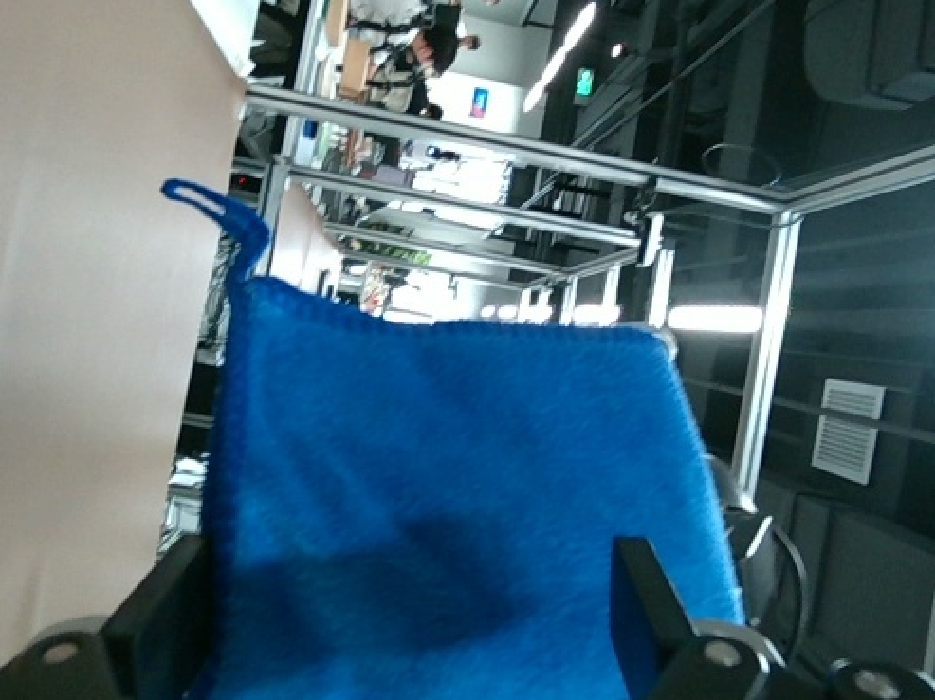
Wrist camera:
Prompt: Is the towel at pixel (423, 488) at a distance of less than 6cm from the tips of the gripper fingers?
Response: yes

